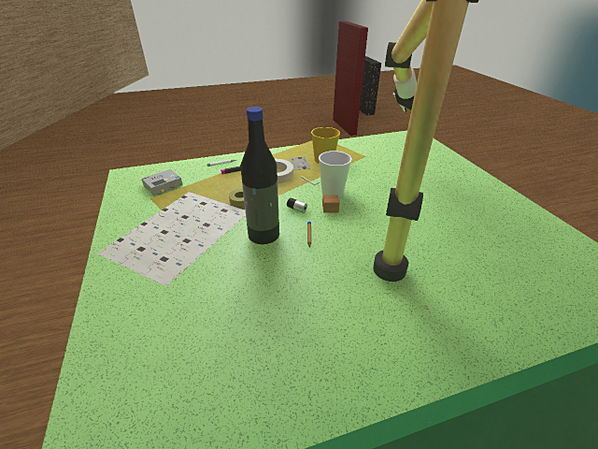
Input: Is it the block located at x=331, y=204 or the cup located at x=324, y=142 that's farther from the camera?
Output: The cup.
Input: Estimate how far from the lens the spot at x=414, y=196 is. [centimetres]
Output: About 59.4 cm.
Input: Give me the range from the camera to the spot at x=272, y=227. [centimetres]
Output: About 78.3 cm.
